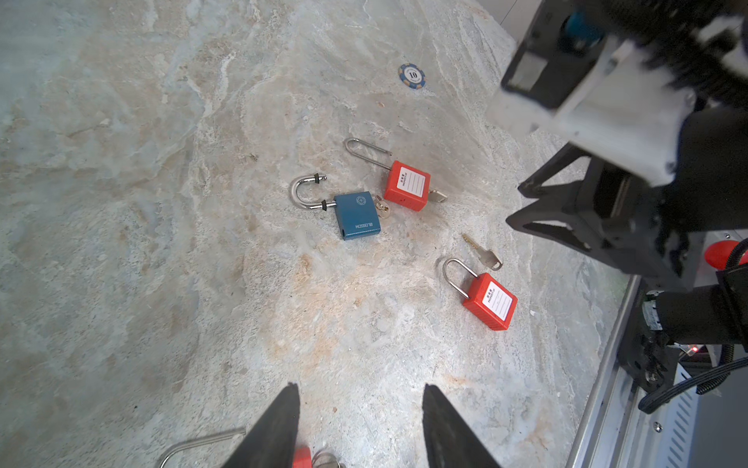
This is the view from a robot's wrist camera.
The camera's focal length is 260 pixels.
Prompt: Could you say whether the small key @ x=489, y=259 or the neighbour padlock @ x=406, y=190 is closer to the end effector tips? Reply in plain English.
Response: Of the small key @ x=489, y=259 and the neighbour padlock @ x=406, y=190, the manipulator's fingertips sit nearer to the neighbour padlock.

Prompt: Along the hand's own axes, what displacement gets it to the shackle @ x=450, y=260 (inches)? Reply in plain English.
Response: The hand-frame displacement from the fingertips to the shackle @ x=450, y=260 is 4.0 in right, 2.1 in down and 7.5 in forward.

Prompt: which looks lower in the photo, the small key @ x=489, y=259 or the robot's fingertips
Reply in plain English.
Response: In the photo, the robot's fingertips appear lower than the small key @ x=489, y=259.

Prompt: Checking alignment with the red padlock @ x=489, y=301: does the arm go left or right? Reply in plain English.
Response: The red padlock @ x=489, y=301 lies to the gripper's right.

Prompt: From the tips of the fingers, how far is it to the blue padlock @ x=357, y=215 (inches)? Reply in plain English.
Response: The blue padlock @ x=357, y=215 is located 7.5 in from the end effector's fingertips.

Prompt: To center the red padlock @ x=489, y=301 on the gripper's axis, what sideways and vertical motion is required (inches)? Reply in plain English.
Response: Aligning the claw with the red padlock @ x=489, y=301 in the tool frame takes 5.4 in right and 3.2 in down.

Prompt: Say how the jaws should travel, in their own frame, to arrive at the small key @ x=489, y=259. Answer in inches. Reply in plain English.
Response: The hand-frame displacement from the fingertips to the small key @ x=489, y=259 is 6.3 in right, 2.5 in down and 8.4 in forward.

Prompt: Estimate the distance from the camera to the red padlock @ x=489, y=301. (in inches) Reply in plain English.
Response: In camera coordinates, the red padlock @ x=489, y=301 has a depth of 10.8 in.

